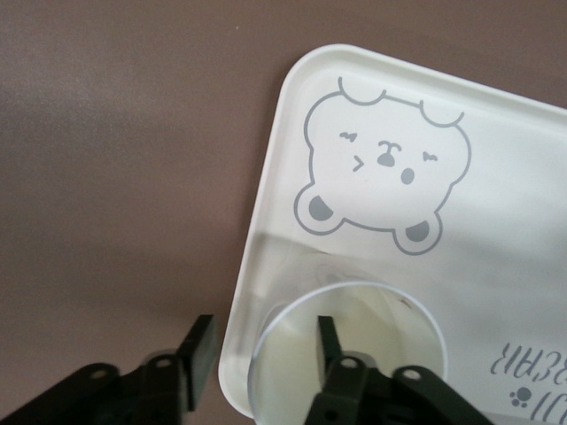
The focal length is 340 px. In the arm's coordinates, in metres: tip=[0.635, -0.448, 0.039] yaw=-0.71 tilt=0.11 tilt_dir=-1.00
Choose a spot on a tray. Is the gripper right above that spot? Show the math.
Tray: pixel (410, 172)
Spot straight below the gripper: (264, 346)
Error right in the picture ≈ 0.090 m
Error up in the picture ≈ 0.081 m
Picture right, in the arm's axes = (cos(yaw), sin(yaw)) = (cos(-0.71), sin(-0.71)) = (0.758, -0.652)
Picture up, in the arm's axes = (-sin(yaw), cos(yaw)) = (0.652, 0.758)
Move = error right × picture right + error up × picture up = 0.090 × (0.758, -0.652) + 0.081 × (0.652, 0.758) = (0.121, 0.003) m
Goal = tip + move = (0.635, -0.448) + (0.121, 0.003) = (0.756, -0.445) m
Length of the move = √(0.121² + 0.003²) = 0.121 m
Lined up (within 0.02 m)? 0.121 ≥ 0.02, so no
